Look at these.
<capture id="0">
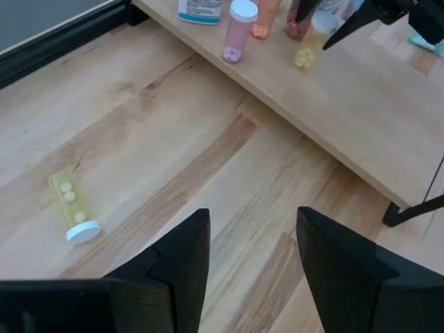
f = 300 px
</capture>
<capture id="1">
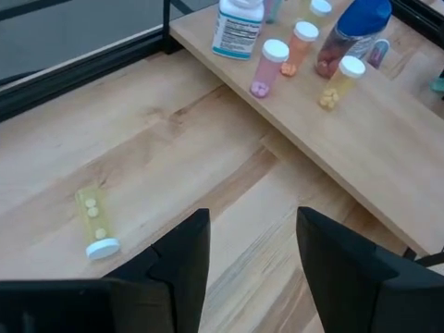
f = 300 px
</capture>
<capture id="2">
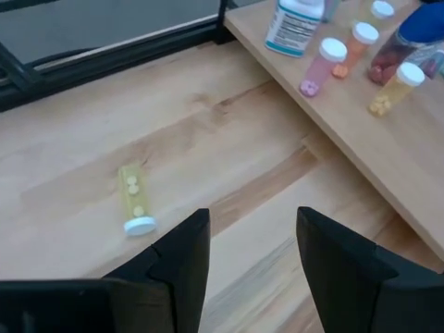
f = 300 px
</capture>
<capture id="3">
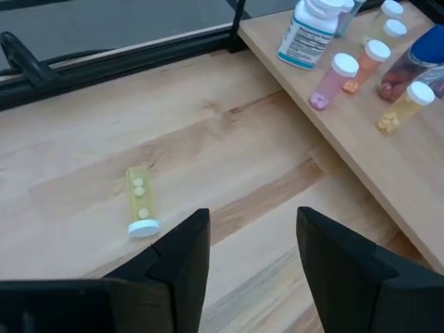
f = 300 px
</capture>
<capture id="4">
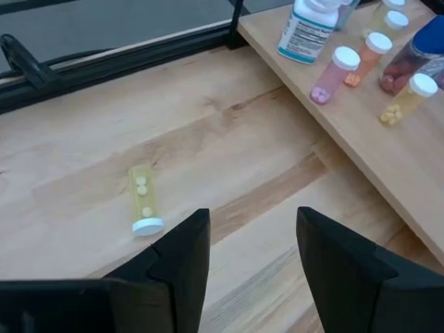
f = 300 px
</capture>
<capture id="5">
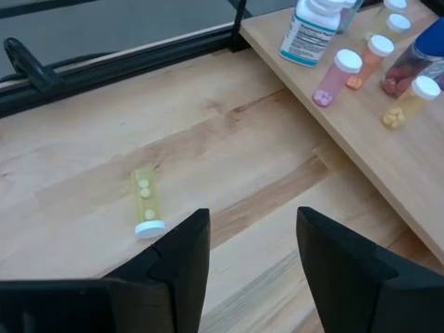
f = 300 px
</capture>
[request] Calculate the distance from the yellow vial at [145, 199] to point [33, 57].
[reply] Around 7.6 in.
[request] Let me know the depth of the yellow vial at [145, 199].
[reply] Around 11.5 in.
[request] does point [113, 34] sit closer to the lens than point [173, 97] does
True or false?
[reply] False.
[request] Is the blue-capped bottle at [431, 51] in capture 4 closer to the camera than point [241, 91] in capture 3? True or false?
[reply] True.
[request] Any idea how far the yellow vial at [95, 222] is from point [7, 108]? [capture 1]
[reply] Around 6.2 in.
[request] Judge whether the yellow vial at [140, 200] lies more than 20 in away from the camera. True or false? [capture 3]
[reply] False.
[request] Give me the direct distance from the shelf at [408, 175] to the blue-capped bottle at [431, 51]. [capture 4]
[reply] Around 5.2 in.
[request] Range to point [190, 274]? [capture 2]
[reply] Around 2.9 in.
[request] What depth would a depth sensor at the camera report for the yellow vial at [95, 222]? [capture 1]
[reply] Around 11.0 in.
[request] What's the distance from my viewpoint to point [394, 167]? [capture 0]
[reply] Around 12.1 in.
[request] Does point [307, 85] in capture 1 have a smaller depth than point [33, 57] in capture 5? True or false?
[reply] False.
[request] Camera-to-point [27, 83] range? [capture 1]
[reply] Around 12.8 in.
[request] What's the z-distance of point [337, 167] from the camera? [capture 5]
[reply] Around 14.1 in.
